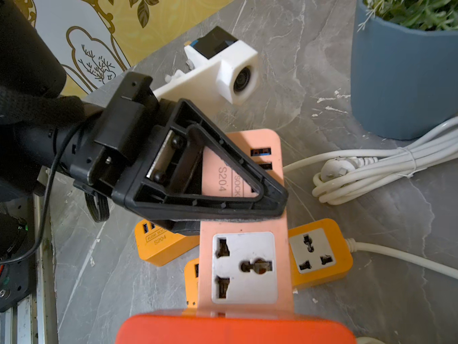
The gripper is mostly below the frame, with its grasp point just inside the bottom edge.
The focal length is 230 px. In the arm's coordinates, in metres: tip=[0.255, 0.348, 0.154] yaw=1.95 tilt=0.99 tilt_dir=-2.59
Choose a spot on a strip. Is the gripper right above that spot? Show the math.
Strip: at (244, 266)
Spot straight below the gripper: (230, 332)
Offset right in the picture ≈ 0.006 m
Offset up in the picture ≈ 0.028 m
Picture right, in the arm's axes = (cos(yaw), sin(yaw)) = (cos(1.95), sin(1.95)) = (-0.370, 0.929)
Picture up, in the arm's axes = (-sin(yaw), cos(yaw)) = (-0.929, -0.370)
Move = offset right × picture right + offset up × picture up = 0.006 × (-0.370, 0.929) + 0.028 × (-0.929, -0.370) = (-0.028, -0.005) m
New position = tip + move = (0.255, 0.348) + (-0.028, -0.005) = (0.227, 0.343) m
Length of the move = √((-0.028)² + (-0.005)²) = 0.028 m
Lined up (within 0.02 m)? 0.028 ≥ 0.02, so no
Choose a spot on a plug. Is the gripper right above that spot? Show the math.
Plug: at (336, 169)
Spot straight below the gripper: (230, 332)
Offset right in the picture ≈ 0.090 m
Offset up in the picture ≈ 0.154 m
Picture right, in the arm's axes = (cos(yaw), sin(yaw)) = (cos(1.95), sin(1.95)) = (-0.370, 0.929)
Picture up, in the arm's axes = (-sin(yaw), cos(yaw)) = (-0.929, -0.370)
Move = offset right × picture right + offset up × picture up = 0.090 × (-0.370, 0.929) + 0.154 × (-0.929, -0.370) = (-0.176, 0.027) m
New position = tip + move = (0.255, 0.348) + (-0.176, 0.027) = (0.079, 0.375) m
Length of the move = √((-0.176)² + 0.027²) = 0.178 m
Lined up (within 0.02 m)? 0.178 ≥ 0.02, so no
